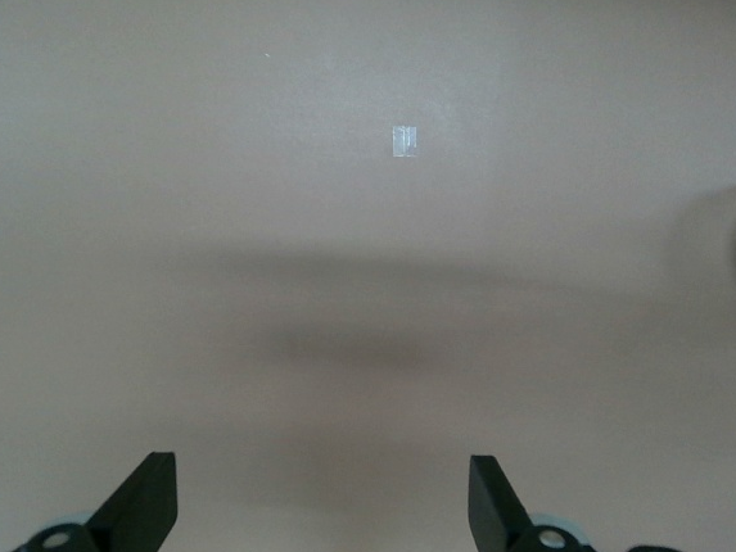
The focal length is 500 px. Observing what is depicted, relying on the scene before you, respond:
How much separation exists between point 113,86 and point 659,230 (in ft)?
1.933

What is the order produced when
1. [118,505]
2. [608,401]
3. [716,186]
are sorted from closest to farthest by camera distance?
1. [118,505]
2. [716,186]
3. [608,401]

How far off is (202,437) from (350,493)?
7.47 inches

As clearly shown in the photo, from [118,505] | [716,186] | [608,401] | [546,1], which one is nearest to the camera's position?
[118,505]

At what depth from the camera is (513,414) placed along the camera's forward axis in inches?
22.69

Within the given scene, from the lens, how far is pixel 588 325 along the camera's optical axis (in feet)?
1.819

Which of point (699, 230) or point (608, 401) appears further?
point (608, 401)

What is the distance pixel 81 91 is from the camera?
0.502 meters

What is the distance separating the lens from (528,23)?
48.8cm

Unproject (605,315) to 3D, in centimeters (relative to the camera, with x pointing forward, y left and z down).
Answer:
(55.2, -26.2, 4.3)

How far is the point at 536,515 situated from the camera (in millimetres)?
603

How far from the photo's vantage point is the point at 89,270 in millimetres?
543

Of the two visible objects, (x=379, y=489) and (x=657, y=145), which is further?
(x=379, y=489)

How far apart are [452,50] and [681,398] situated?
0.463 m

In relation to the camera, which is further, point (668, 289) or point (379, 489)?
point (379, 489)

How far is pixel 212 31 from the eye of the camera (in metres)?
0.490

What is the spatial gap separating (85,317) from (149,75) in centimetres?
27.7

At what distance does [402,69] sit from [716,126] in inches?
12.69

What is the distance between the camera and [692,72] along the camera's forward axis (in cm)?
49.7

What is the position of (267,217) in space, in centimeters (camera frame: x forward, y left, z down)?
(53.0, 10.7, -6.2)

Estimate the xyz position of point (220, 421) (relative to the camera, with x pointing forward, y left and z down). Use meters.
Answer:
(0.580, 0.174, 0.172)

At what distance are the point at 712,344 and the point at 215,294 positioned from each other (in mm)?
557

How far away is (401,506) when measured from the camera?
601 millimetres
